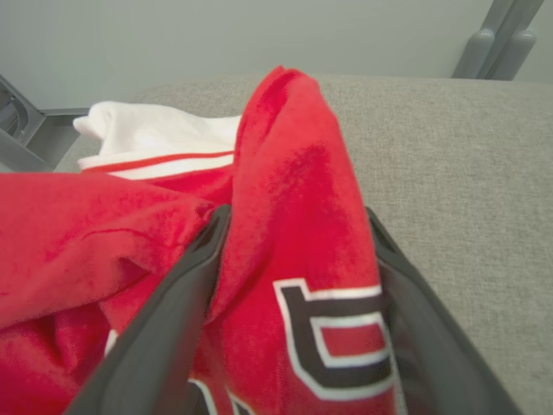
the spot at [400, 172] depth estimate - 0.159 m
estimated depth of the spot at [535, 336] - 0.114 m
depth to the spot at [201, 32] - 0.480 m
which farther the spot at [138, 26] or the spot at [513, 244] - the spot at [138, 26]
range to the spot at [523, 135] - 0.163 m
